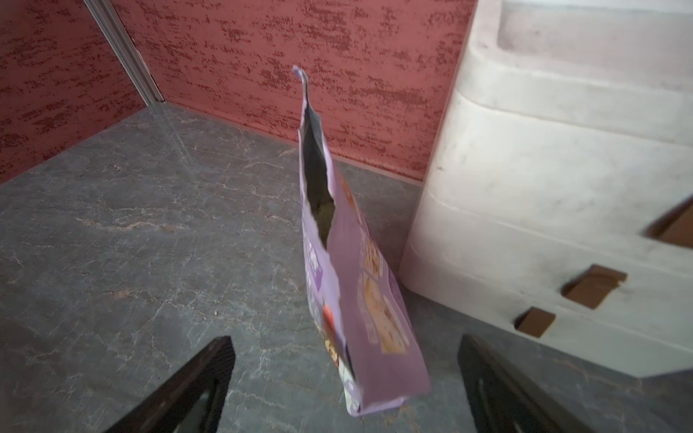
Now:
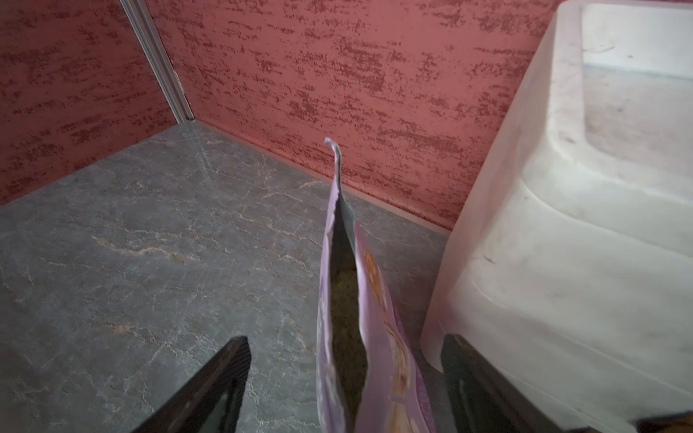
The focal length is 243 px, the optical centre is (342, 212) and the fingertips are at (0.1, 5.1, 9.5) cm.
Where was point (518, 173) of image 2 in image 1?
[454, 86]
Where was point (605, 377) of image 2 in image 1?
[534, 253]
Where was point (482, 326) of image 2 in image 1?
[442, 234]
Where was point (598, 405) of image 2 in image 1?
[535, 282]
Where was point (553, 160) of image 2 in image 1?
[473, 64]
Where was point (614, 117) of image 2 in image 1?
[530, 38]
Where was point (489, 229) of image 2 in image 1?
[438, 142]
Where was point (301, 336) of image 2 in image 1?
[292, 280]
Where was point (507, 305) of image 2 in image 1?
[458, 206]
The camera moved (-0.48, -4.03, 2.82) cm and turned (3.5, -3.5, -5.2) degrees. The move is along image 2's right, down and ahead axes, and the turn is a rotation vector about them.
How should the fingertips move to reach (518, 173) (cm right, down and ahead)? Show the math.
In image 1: (454, 86)
Lens distortion: small, but non-square pixels can throw off triangulation
Depth by eye ≈ 12.6 cm
Right of the camera ≈ 9.2 cm
Down from the camera ≈ -1.8 cm
From the fingertips = (right, down, depth) - fingertips = (9.2, -1.8, 12.6) - (0.1, 5.1, 9.5) = (9.1, -6.9, 3.1) cm
Between the fingers? no
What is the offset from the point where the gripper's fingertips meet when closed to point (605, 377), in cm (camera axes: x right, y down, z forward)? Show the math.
In image 1: (534, 253)
Lens distortion: small, but non-square pixels can throw off triangulation
Depth by eye ≈ 15.1 cm
Right of the camera ≈ 16.4 cm
Down from the camera ≈ 9.6 cm
From the fingertips = (right, down, depth) - fingertips = (16.4, 9.6, 15.1) - (0.1, 5.1, 9.5) = (16.3, 4.5, 5.6) cm
Between the fingers? no
